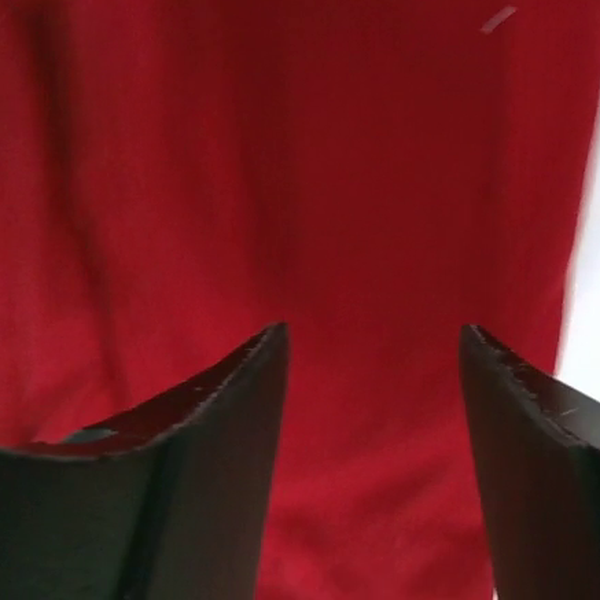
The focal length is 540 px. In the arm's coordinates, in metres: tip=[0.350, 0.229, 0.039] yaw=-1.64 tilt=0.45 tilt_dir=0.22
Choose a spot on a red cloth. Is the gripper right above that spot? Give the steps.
Red cloth: pixel (201, 140)
Where the gripper would land: (379, 299)
Offset right in the picture ≈ -0.049 m
Offset up in the picture ≈ 0.048 m
Picture right, in the arm's axes = (cos(yaw), sin(yaw)) = (cos(-1.64), sin(-1.64)) = (-0.069, -0.998)
Picture up, in the arm's axes = (-sin(yaw), cos(yaw)) = (0.998, -0.069)
Move = offset right × picture right + offset up × picture up = -0.049 × (-0.069, -0.998) + 0.048 × (0.998, -0.069) = (0.051, 0.046) m
Target = tip + move = (0.350, 0.229) + (0.051, 0.046) = (0.401, 0.275) m
Length of the move = √(0.051² + 0.046²) = 0.069 m
Lined up (within 0.02 m)? 0.069 ≥ 0.02, so no
